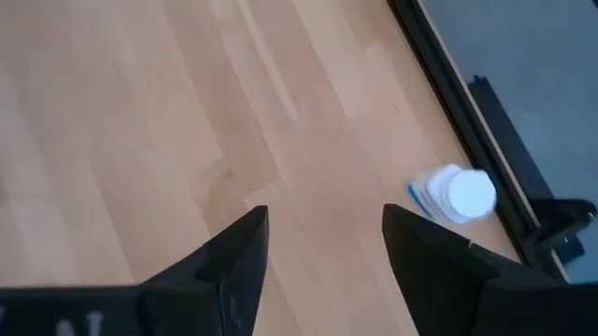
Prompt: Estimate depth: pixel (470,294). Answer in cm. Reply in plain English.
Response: The depth of pixel (470,294) is 6.0 cm.

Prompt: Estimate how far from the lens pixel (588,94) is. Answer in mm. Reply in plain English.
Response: Measured from the camera, pixel (588,94) is 1004 mm away.

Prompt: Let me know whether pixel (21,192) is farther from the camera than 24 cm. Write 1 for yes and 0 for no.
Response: 1

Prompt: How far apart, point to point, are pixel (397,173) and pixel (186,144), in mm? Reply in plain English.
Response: distance from pixel (397,173) to pixel (186,144) is roughly 233 mm

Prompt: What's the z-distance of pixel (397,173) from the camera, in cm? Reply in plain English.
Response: The depth of pixel (397,173) is 32.6 cm.

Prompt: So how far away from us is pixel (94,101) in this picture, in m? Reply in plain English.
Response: Pixel (94,101) has a depth from the camera of 0.340 m.

